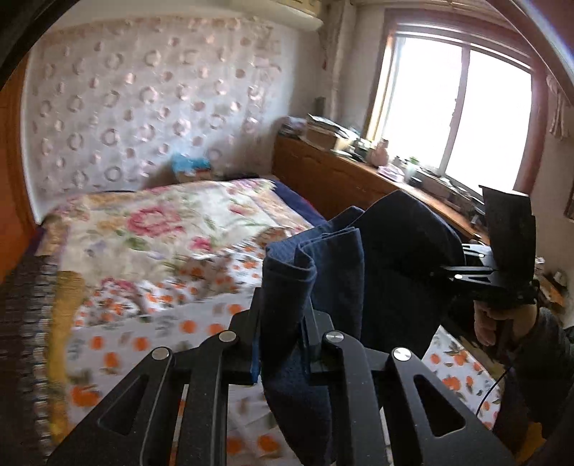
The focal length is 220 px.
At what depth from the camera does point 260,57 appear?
56.01 inches

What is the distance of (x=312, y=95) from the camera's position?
6.400 feet

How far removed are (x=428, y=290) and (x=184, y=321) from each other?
27.7 cm

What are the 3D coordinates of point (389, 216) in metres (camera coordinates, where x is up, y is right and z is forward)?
(0.023, 0.097, 0.181)

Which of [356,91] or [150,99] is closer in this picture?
[150,99]

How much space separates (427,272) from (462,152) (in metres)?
1.687

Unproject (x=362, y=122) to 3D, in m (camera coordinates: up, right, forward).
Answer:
(1.050, 0.717, 1.655)

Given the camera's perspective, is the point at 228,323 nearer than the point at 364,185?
Yes

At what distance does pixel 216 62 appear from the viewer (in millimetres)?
1283

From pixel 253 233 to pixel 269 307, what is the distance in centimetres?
84.6

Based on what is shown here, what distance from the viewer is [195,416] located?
39 millimetres

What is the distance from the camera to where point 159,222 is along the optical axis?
33.69 inches

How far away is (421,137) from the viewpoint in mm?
1368

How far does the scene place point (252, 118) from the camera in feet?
5.819

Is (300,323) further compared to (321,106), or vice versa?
(321,106)

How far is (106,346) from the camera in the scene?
7.35 inches

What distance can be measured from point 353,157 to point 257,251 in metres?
1.239

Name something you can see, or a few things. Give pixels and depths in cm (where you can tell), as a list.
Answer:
- dark navy garment (391, 265)
- floral quilt (154, 222): 84.8 cm
- wooden cabinet (344, 183): 152.3 cm
- orange-print cover (151, 333): 22.5 cm
